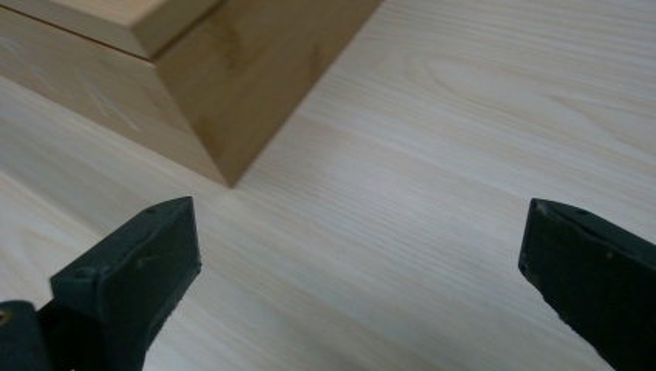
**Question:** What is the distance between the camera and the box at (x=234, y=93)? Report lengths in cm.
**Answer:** 13.9 cm.

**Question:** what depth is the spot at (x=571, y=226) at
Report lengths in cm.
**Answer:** About 7.1 cm from the camera.

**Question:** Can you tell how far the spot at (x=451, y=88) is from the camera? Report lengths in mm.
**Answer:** About 187 mm from the camera.

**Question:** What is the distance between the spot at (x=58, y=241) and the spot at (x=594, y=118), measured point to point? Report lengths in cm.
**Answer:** Estimated: 26.9 cm.

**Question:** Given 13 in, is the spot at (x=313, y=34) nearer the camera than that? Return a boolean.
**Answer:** True

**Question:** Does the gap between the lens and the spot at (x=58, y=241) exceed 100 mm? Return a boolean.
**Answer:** True

